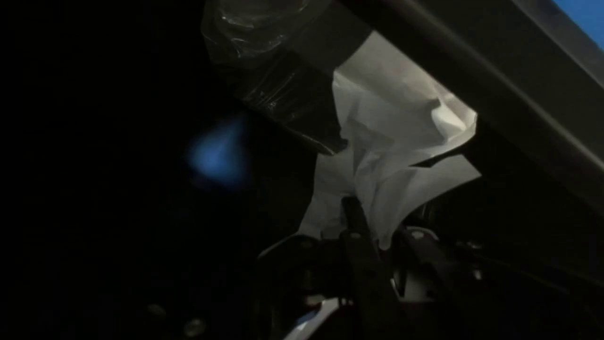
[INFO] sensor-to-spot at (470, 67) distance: 0.089 m
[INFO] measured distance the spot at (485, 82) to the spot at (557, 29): 0.022 m
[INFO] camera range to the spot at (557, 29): 0.090 m
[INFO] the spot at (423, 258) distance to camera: 0.109 m
